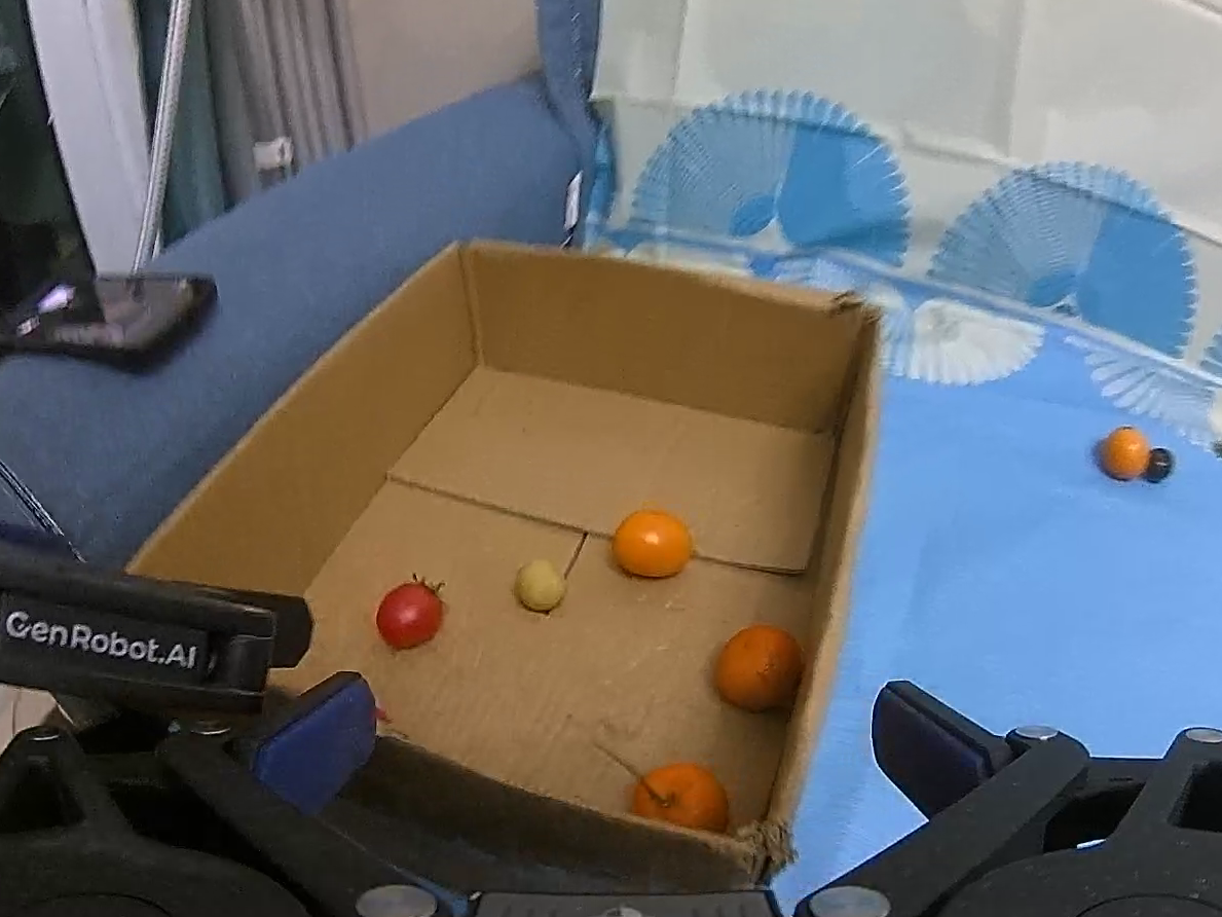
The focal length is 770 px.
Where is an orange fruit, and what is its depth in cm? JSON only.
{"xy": [761, 664], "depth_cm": 33.4}
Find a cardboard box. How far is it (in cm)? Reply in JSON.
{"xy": [520, 400], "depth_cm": 53.2}
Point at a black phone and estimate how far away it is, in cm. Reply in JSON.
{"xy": [120, 321], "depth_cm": 35.8}
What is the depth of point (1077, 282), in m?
0.613
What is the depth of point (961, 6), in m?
0.534
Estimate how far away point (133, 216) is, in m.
0.952
